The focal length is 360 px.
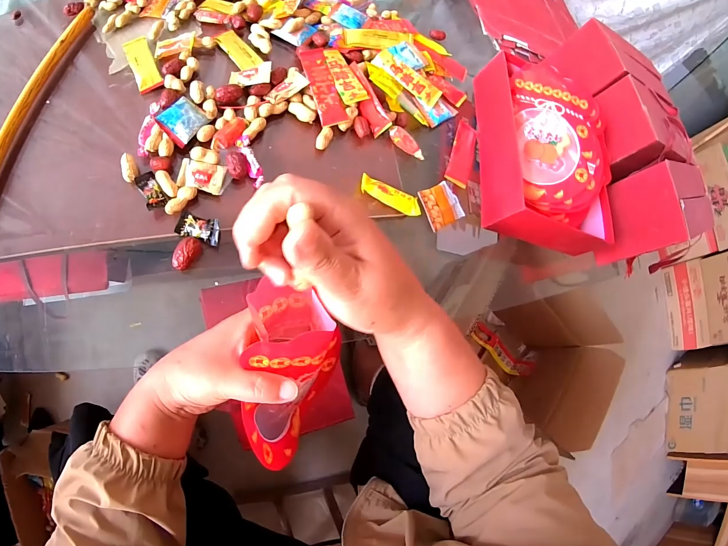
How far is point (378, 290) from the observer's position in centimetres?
20.3

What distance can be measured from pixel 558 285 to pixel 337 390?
0.515m

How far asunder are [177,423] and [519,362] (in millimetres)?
986

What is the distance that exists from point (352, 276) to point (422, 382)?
0.115 m

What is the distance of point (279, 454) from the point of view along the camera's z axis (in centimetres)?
29.7

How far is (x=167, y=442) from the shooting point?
0.777 feet

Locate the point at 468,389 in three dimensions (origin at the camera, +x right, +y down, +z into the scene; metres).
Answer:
(0.081, 0.090, 0.260)

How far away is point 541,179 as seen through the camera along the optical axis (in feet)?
1.445

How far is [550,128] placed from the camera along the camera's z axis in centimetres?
42.3

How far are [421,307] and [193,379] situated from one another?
0.166 metres

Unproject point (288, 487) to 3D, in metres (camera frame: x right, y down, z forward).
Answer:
(-0.176, 0.527, 0.750)

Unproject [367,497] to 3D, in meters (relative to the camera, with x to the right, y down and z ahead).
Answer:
(0.008, 0.261, 0.360)

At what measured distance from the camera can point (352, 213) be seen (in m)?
0.193

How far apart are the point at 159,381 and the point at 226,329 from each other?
0.069 metres

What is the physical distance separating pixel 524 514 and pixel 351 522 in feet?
0.647

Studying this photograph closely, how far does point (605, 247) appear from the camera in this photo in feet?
1.502

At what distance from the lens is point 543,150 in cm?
43.4

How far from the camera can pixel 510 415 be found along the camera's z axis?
0.874 ft
